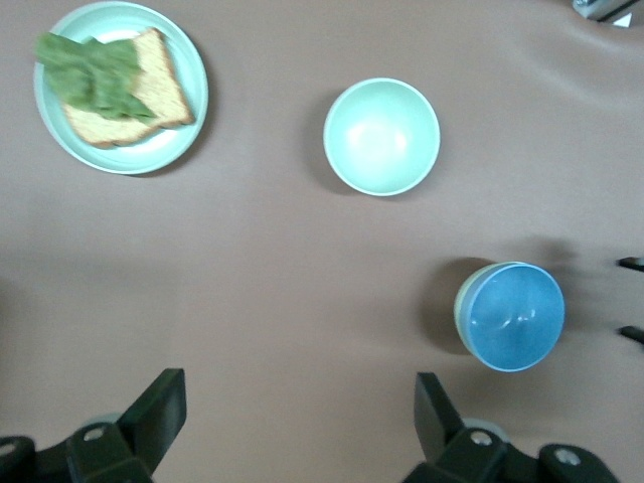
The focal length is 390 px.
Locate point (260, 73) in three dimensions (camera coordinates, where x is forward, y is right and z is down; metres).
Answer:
(0.491, -0.082, -0.217)

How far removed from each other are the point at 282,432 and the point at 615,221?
21.46 inches

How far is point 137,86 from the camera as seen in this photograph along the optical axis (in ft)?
1.52

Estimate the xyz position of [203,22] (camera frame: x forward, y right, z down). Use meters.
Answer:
(0.481, -0.151, -0.278)

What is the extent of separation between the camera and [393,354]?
53.6 centimetres

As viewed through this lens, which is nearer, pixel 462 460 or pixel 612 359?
pixel 462 460

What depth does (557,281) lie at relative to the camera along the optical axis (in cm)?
53.7

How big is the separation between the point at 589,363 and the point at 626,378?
0.06 meters

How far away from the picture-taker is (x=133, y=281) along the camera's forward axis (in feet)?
1.68

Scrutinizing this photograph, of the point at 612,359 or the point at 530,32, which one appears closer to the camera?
the point at 530,32

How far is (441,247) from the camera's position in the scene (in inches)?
20.68

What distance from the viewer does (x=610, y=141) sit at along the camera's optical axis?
52.1 cm

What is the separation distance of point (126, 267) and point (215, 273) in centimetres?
11.7

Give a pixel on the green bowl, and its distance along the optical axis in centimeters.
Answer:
(462,311), 47.3 centimeters

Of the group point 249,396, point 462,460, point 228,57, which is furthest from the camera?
point 249,396

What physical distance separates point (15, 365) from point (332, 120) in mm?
526

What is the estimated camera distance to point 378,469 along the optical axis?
1.808 ft

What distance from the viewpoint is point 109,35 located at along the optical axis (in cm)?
47.2
